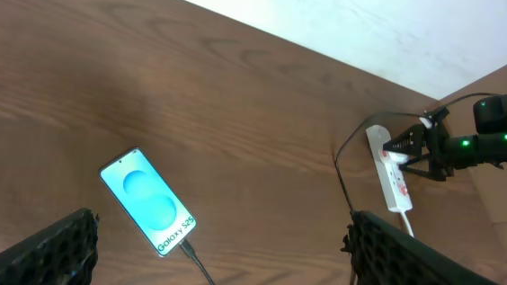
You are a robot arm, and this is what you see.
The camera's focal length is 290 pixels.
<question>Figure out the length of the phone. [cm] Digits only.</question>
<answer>14.4</answer>
